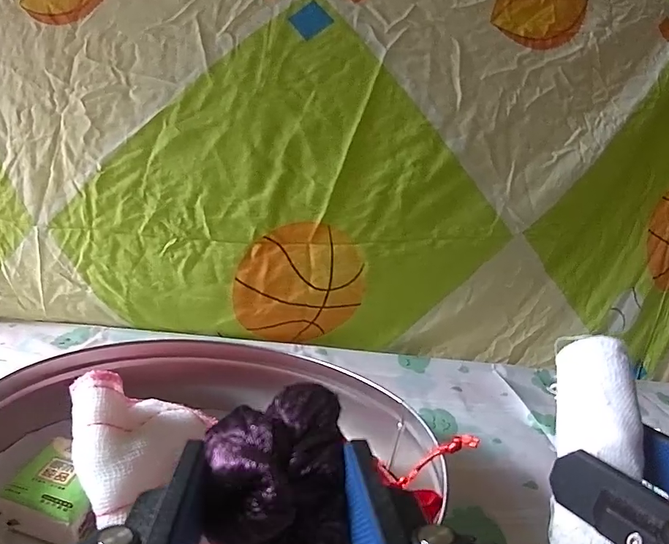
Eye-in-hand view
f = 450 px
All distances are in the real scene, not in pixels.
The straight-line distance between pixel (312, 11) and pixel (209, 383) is 15.4 in.
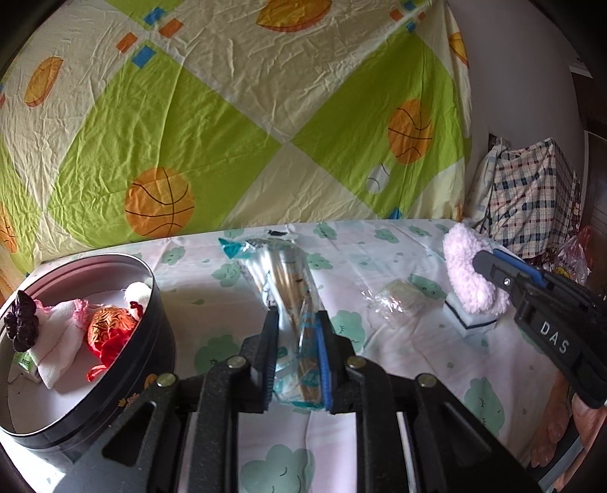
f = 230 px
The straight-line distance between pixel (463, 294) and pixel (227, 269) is 11.5 in.
